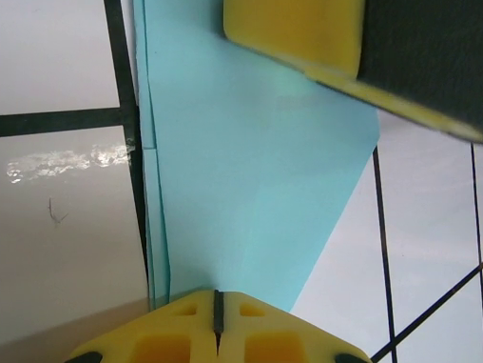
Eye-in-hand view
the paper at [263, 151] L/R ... right
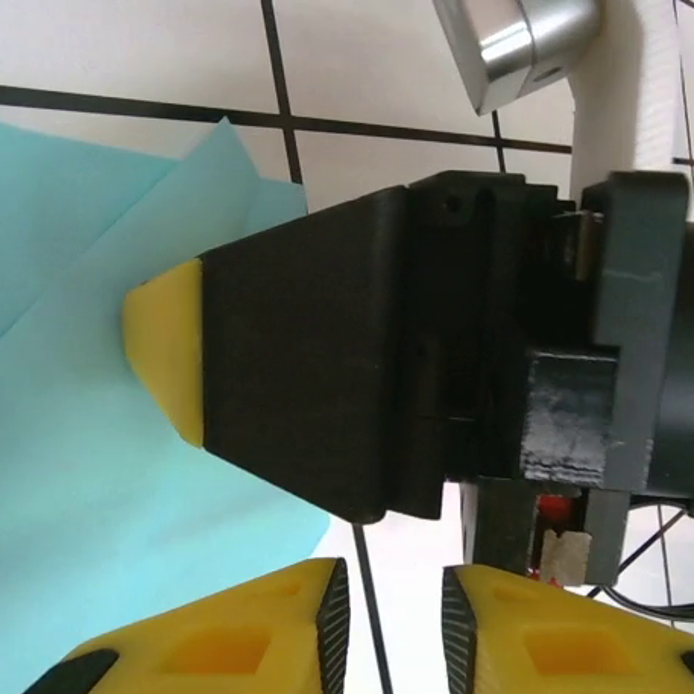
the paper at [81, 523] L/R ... left
